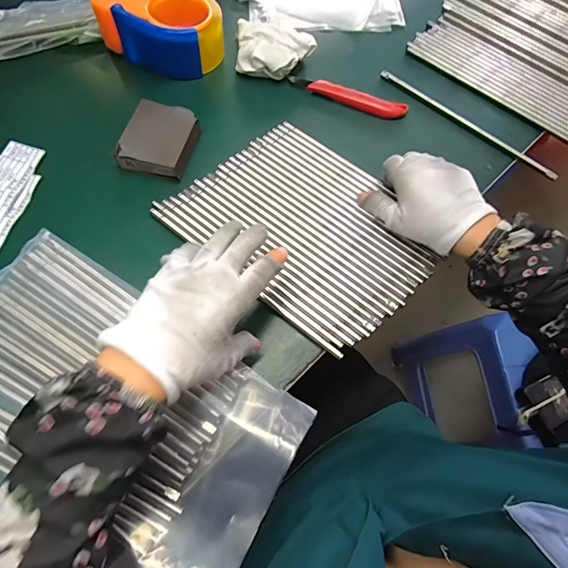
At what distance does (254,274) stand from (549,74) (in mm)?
480

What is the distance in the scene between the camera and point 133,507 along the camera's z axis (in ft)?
0.943

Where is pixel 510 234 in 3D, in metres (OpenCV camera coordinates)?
(0.190, -0.042, 0.312)

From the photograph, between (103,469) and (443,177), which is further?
(443,177)

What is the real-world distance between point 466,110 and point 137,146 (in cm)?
38.9

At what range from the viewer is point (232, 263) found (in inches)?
11.53

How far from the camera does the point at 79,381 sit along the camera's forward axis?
0.226m

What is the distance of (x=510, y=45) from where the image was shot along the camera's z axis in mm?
482

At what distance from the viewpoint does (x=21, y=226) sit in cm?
38.2

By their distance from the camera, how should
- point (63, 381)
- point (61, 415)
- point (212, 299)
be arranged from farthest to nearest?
point (212, 299), point (63, 381), point (61, 415)

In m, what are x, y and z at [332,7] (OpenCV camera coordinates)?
(0.069, -0.395, 0.531)

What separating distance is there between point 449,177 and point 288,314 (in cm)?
20.1

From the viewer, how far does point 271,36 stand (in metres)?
0.449

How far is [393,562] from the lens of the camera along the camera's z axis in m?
0.219

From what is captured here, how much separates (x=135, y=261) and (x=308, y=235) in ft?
0.577

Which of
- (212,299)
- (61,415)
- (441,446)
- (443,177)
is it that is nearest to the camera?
(61,415)

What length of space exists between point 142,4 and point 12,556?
519 mm

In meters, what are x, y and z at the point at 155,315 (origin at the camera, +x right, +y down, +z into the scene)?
(-0.088, 0.022, 0.256)

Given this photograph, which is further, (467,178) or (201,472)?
(467,178)

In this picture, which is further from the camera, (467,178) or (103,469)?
(467,178)

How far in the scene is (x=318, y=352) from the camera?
1.134ft

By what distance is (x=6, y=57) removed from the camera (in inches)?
17.79

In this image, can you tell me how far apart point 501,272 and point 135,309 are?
0.960 feet
